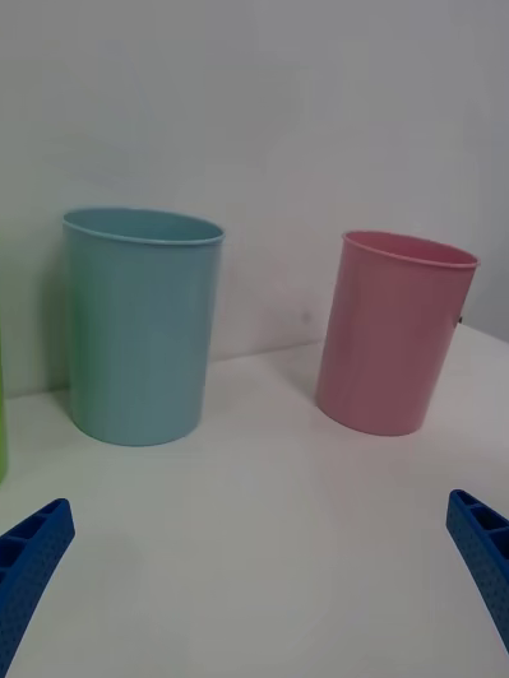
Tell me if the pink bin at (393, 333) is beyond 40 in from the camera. No
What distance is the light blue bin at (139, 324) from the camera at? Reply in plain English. About 19.0 in.
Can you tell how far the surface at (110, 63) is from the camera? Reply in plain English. I'd estimate 20.4 in.
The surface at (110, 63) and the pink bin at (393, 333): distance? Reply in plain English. My estimate is 16.1 in.
